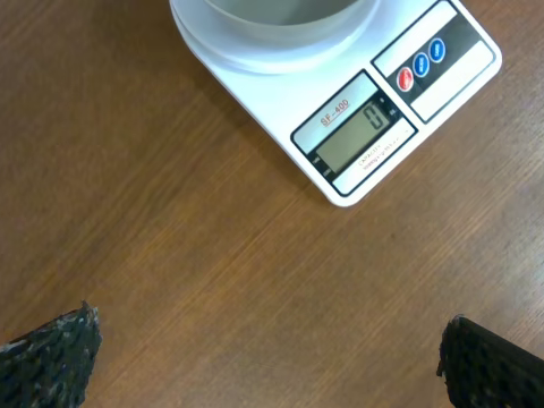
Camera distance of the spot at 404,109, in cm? 24 cm
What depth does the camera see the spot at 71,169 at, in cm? 27 cm
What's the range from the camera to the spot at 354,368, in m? 0.25 m
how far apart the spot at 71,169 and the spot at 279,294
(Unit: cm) 18 cm
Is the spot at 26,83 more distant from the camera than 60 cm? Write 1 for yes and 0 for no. 0
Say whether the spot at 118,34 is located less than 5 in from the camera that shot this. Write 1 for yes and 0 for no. 0
